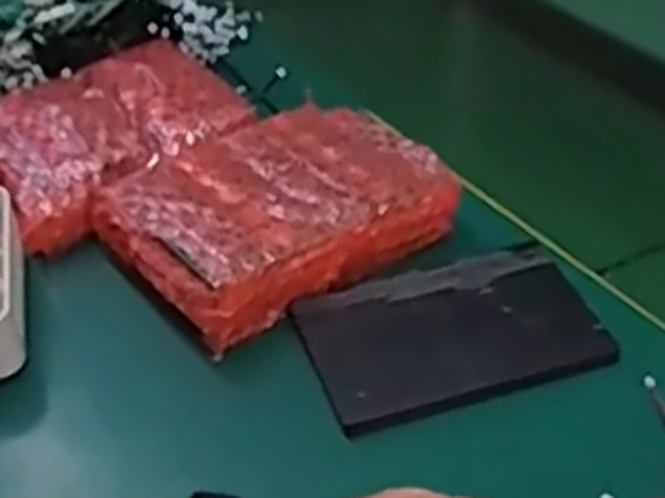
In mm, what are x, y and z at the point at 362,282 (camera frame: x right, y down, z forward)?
(17, 19, 604)

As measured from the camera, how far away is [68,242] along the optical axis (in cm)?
64.8

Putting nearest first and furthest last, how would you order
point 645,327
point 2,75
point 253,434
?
point 645,327 → point 253,434 → point 2,75

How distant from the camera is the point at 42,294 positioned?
2.046ft

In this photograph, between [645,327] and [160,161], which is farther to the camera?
[160,161]

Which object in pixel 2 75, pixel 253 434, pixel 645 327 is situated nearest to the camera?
pixel 645 327

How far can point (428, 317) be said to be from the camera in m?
0.58

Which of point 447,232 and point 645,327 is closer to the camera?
point 645,327

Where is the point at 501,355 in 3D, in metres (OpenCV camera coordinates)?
(0.087, 0.055, 0.550)

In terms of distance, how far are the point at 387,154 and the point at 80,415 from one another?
0.23 metres

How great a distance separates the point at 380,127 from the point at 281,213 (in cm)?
12.0

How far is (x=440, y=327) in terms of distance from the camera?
57.0 cm

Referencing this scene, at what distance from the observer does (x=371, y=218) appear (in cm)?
59.3

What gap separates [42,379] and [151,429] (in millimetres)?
67

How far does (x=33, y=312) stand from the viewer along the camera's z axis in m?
0.61

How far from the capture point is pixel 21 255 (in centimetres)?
62.7

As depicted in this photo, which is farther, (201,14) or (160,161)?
(201,14)

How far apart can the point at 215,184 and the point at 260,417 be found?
138mm

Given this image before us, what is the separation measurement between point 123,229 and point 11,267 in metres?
0.07

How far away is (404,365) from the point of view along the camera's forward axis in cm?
54.6

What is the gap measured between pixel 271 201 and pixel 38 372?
0.16 metres

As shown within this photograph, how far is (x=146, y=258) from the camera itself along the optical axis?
592 mm

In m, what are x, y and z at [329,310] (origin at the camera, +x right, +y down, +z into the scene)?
(-0.001, 0.033, 0.576)
